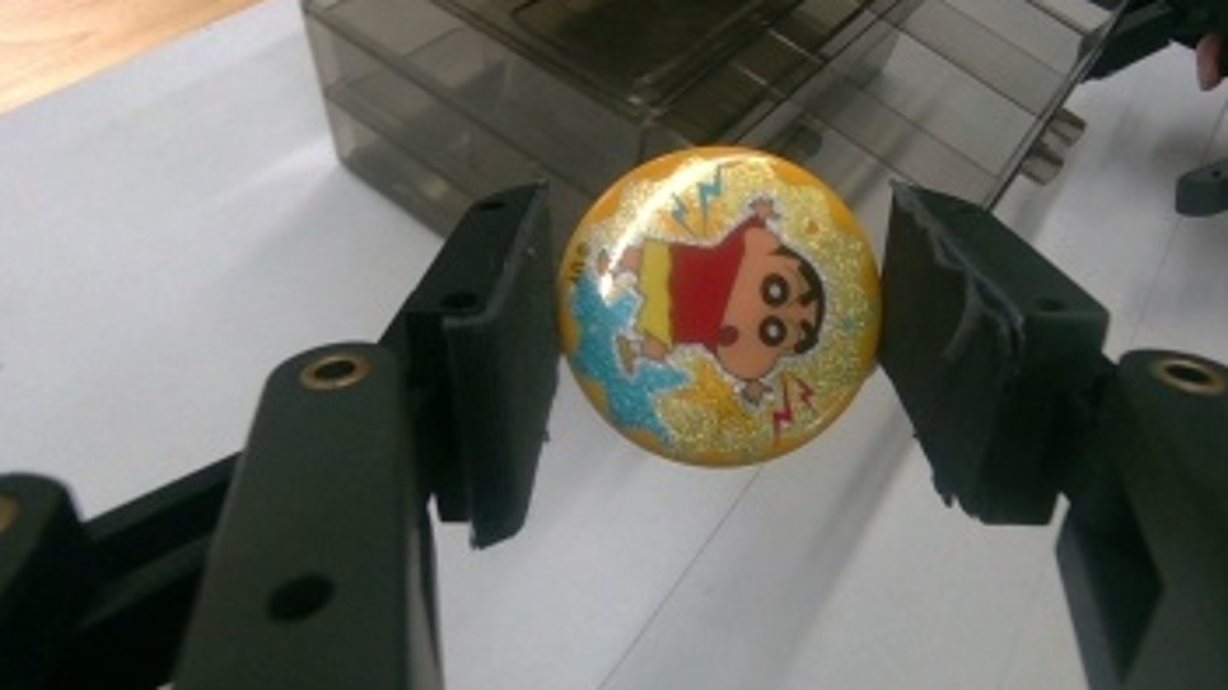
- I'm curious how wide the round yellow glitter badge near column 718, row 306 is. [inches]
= 1.6
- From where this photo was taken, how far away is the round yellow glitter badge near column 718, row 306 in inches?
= 3.5
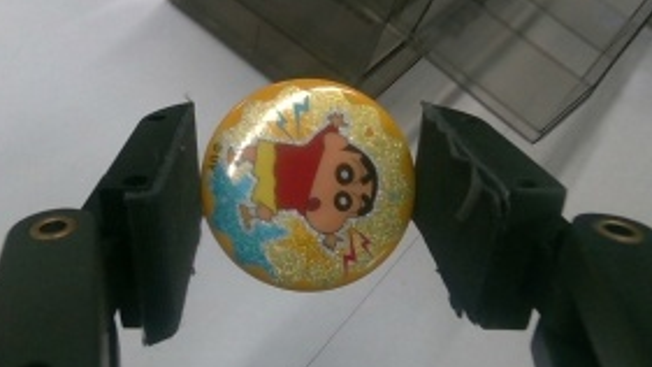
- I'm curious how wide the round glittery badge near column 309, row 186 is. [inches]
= 1.5
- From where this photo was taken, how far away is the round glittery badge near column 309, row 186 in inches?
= 3.6
